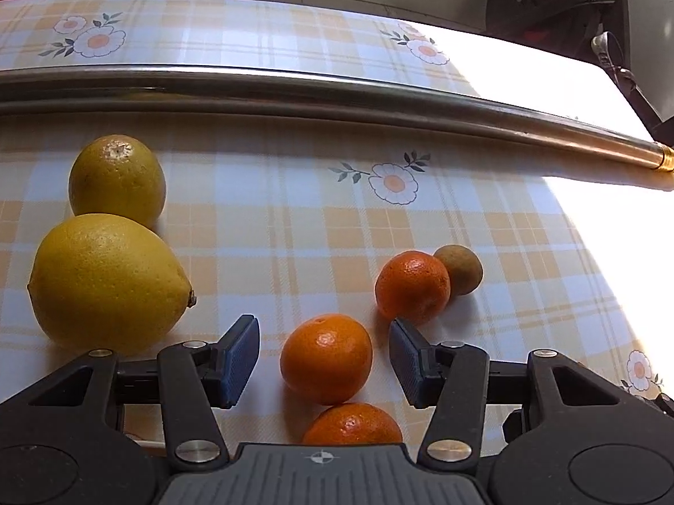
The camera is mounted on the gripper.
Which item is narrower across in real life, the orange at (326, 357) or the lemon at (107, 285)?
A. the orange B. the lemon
A
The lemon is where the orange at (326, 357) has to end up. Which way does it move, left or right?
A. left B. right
A
